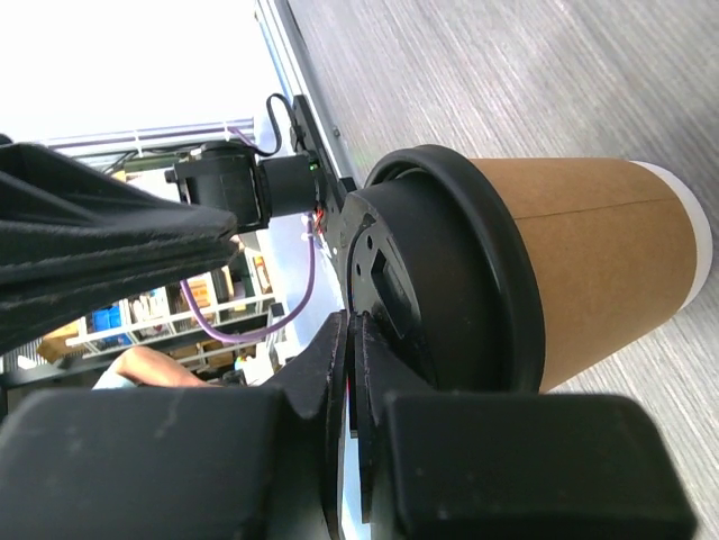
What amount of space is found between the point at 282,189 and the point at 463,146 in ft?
0.79

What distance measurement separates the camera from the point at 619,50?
153 millimetres

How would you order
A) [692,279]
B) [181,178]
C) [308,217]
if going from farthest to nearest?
[308,217] > [181,178] > [692,279]

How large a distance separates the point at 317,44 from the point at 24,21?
1.283 ft

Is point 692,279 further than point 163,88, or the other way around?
point 163,88

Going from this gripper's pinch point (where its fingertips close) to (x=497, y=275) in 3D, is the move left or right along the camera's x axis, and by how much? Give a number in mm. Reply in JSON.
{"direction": "right", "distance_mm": 33}

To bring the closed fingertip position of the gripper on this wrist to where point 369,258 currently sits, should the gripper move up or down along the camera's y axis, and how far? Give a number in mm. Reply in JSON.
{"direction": "up", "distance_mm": 21}

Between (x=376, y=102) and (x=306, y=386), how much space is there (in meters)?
0.29

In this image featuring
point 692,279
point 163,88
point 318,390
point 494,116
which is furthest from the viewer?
point 163,88

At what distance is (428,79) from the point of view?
26.6cm

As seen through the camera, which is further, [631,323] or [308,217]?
[308,217]

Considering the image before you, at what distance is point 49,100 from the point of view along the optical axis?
2.074 feet

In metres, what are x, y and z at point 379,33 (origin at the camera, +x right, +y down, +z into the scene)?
(0.013, -0.167, 0.310)

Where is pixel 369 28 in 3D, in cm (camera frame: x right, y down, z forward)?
(0.6, -17.7, 32.1)

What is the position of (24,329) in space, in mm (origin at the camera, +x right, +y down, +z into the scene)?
(-94, 17, 121)

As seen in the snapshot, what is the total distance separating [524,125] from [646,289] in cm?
10.7

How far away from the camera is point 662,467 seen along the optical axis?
0.03 m

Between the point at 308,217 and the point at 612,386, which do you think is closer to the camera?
the point at 612,386

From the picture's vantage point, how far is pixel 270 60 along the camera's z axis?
59.0 centimetres

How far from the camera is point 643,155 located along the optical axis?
15.3 cm

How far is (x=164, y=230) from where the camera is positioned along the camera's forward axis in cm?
13.2

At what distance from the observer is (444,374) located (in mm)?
96

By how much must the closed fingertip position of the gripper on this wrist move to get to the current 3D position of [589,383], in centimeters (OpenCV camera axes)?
(10.6, 3.3, 4.9)

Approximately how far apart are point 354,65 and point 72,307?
0.999ft

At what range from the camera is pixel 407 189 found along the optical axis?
0.12 metres

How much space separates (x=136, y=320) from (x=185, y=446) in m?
3.31

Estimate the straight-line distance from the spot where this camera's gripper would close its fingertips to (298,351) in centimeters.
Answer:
74.0
